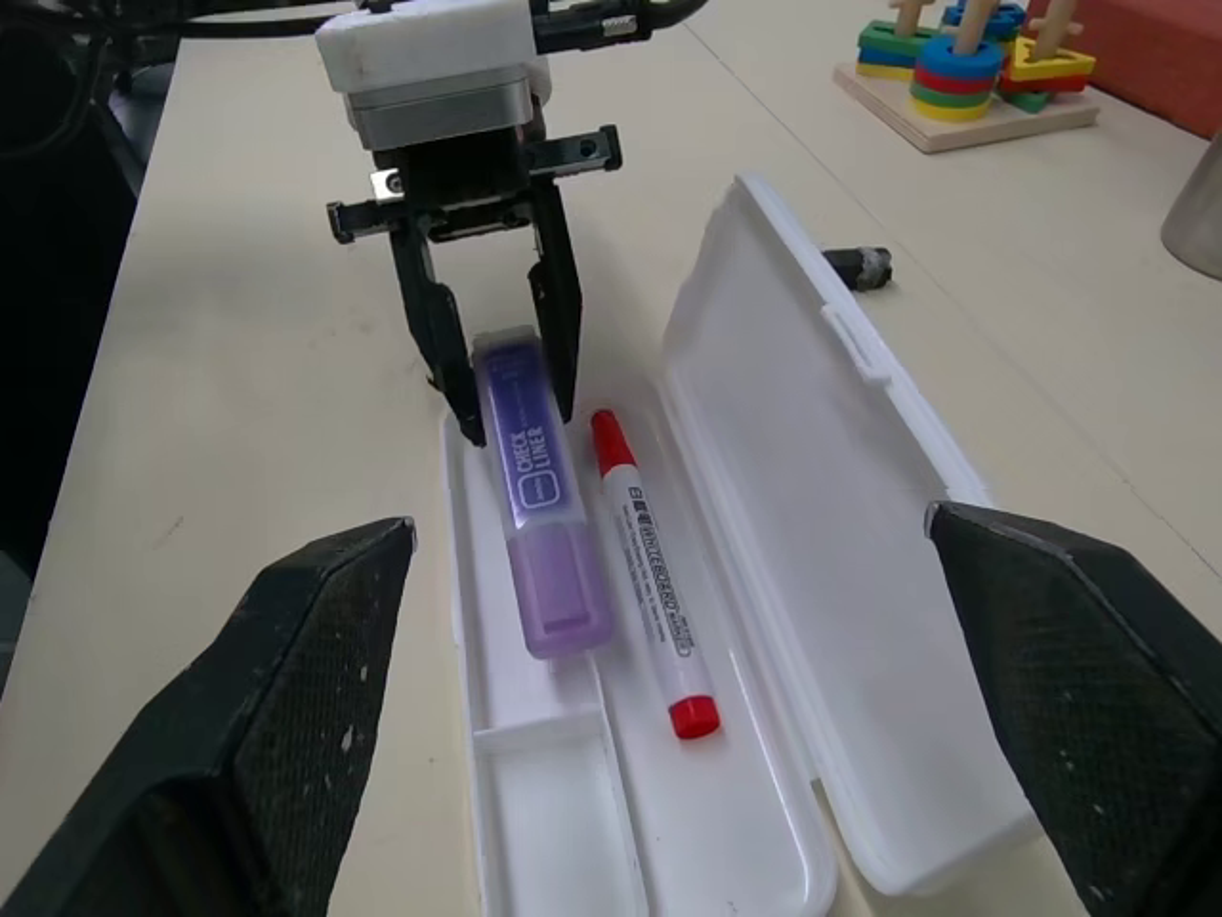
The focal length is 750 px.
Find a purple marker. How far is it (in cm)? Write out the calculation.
Pixel: (554, 554)
Endpoints: (501, 500), (575, 485)
Apparent span = √((575 − 501)² + (500 − 485)²) = 76 px
Real span ≈ 2.4 cm
Depth = focal length × real span ÷ apparent span = 750 × 2.4 ÷ 76 = 23.7 cm
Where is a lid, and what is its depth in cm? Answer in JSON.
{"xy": [816, 449], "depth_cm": 20.6}
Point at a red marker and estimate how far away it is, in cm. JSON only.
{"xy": [680, 669], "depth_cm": 22.3}
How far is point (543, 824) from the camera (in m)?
0.202
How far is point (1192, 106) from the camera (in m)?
0.455
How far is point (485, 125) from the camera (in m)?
0.193
